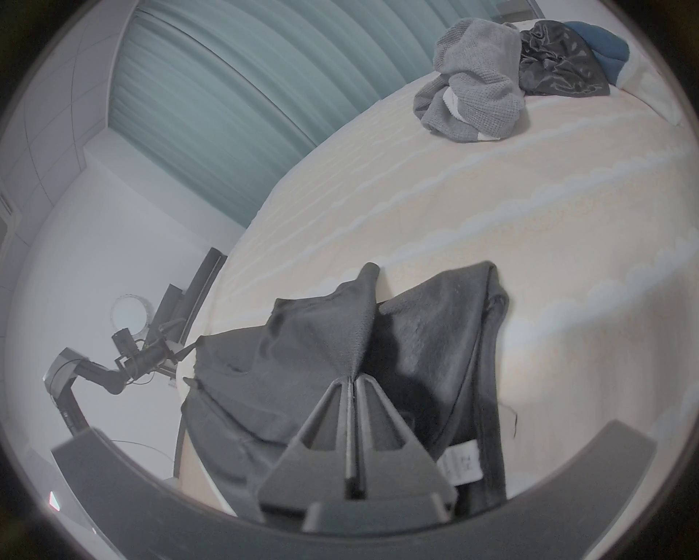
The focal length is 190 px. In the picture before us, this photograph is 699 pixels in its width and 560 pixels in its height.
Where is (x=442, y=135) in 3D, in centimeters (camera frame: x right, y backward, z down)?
(12.4, -19.5, -19.2)

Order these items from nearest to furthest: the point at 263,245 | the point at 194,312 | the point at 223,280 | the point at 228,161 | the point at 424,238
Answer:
the point at 424,238
the point at 263,245
the point at 223,280
the point at 228,161
the point at 194,312

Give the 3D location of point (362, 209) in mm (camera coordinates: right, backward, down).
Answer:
(16, -226, -87)

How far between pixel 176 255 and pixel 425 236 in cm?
254.3

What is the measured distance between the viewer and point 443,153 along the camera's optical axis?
175 mm

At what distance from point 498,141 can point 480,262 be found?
5.86 inches

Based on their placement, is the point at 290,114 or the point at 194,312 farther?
the point at 194,312

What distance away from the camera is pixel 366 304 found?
129 millimetres

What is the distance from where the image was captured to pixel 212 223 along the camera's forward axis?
77.56 inches

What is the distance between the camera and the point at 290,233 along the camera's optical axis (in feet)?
1.200

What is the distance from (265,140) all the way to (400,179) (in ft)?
5.453

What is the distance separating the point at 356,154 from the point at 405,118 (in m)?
0.136

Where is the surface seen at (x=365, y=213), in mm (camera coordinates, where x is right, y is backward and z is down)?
(19, -214, -78)

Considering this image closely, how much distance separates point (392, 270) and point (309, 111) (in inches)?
59.51

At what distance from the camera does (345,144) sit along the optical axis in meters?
0.510

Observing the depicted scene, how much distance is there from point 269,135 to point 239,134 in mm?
302

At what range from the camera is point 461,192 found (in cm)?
13.6

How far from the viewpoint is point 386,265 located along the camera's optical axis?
154mm

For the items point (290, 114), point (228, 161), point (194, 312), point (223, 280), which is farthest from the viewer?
point (194, 312)

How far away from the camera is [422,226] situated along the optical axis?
148 mm

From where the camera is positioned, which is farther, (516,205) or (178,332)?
(178,332)

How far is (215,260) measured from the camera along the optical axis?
6.452 ft

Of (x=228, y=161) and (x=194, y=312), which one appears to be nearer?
(x=228, y=161)
